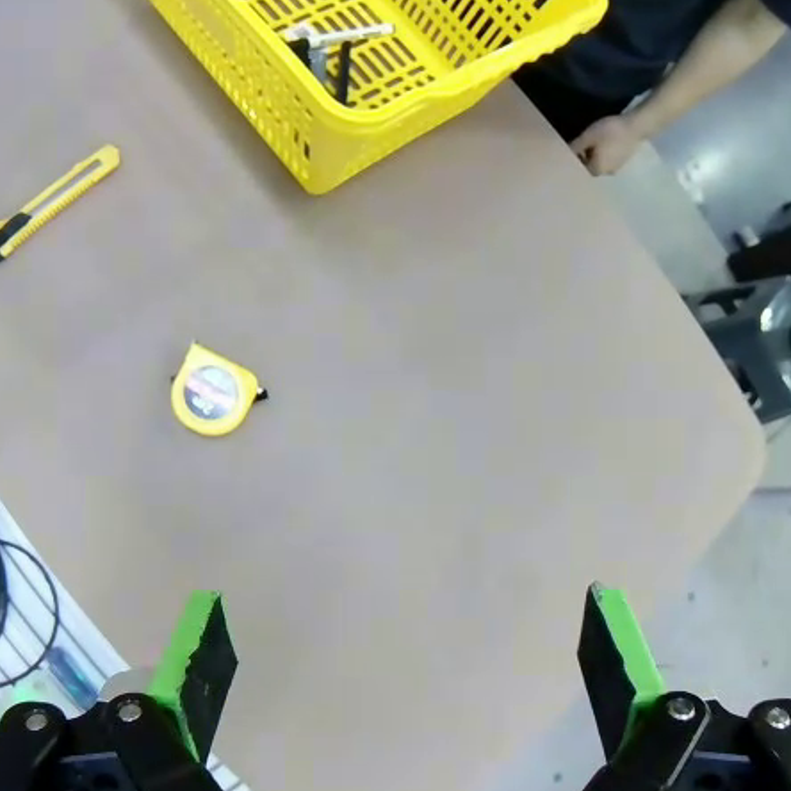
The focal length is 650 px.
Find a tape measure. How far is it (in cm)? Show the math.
Location: (212, 392)
Edges: (192, 432), (230, 361)
Size in the image = √((230 - 192)² + (432 - 361)²) = 81 px
True size ≈ 5.8 cm
Distance = focal length × true size / size in the image = 650 × 5.8 / 81 = 46.5 cm
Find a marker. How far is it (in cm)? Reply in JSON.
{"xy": [337, 36], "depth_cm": 50.8}
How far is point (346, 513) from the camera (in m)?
0.496
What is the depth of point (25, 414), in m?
0.440
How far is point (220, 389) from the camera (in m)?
0.459
